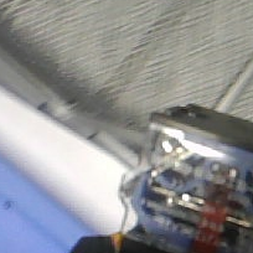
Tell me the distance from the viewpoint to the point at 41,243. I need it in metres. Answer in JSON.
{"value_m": 0.403}

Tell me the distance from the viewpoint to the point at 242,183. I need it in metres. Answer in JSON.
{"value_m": 0.103}

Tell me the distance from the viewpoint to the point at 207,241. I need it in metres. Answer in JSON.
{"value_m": 0.104}

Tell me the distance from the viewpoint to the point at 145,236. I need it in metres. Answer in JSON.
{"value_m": 0.108}

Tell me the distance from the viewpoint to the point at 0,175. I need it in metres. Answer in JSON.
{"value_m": 0.387}

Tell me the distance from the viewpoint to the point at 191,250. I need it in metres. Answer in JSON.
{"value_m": 0.105}

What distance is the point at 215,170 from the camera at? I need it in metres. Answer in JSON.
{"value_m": 0.104}

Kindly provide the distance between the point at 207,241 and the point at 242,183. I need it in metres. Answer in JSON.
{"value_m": 0.012}

